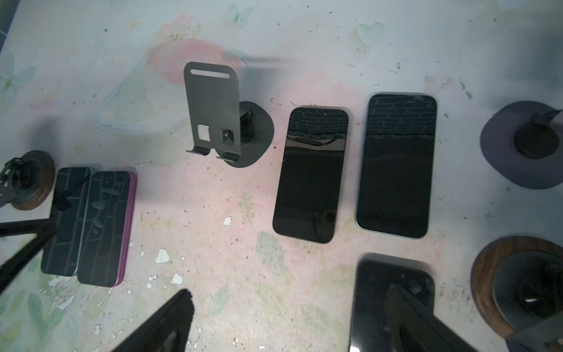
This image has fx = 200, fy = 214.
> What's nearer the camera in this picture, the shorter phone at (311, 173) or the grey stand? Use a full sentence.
Of the shorter phone at (311, 173) and the grey stand, the shallower in depth is the grey stand.
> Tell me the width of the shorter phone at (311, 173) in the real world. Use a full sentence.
Side to side, the width of the shorter phone at (311, 173) is about 7 cm.
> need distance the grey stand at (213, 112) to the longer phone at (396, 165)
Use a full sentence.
The estimated distance from the longer phone at (396, 165) to the grey stand is 20 cm.
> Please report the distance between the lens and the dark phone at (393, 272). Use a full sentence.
In camera coordinates, the dark phone at (393, 272) has a depth of 20 cm.
